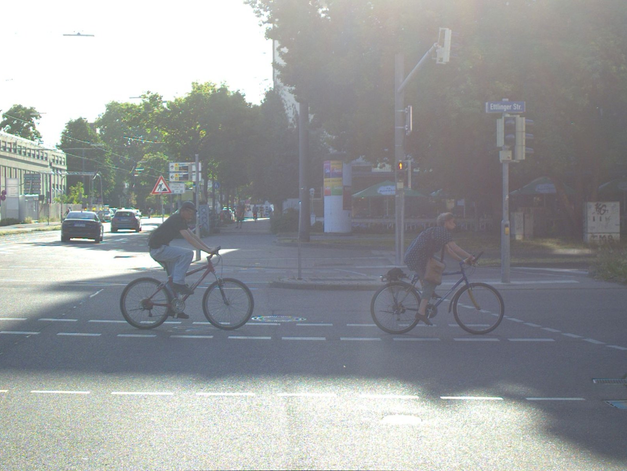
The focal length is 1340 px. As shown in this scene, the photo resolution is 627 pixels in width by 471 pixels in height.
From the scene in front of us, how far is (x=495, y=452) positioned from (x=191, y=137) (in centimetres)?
7109

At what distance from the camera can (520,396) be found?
463 inches

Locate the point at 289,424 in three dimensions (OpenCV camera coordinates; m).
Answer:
(-0.18, 1.39, 9.96)

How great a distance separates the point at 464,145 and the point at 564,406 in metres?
36.2

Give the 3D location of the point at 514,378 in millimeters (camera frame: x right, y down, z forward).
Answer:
(1938, 1363, 12980)

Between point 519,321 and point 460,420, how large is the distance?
8713mm

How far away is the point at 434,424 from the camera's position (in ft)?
33.2

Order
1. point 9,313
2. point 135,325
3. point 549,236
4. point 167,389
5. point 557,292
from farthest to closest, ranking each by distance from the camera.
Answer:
point 549,236 → point 557,292 → point 9,313 → point 135,325 → point 167,389

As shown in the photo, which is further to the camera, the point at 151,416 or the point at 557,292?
the point at 557,292

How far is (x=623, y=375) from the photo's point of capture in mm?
13396

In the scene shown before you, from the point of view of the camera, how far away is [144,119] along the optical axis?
258ft

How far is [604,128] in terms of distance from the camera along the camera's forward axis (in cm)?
4732

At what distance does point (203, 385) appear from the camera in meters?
12.1

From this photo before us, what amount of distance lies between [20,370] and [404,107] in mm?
35684

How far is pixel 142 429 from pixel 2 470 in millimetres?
1730

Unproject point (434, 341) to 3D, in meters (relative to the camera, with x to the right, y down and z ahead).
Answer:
(1.47, 1.28, 16.33)

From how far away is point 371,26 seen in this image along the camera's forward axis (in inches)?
1806

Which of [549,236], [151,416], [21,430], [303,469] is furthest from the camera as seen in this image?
[549,236]

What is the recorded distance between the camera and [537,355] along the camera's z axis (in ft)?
49.1

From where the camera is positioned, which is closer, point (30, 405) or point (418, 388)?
point (30, 405)

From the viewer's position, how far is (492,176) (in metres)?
51.1

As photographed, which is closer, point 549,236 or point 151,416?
point 151,416

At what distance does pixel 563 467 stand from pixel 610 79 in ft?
116
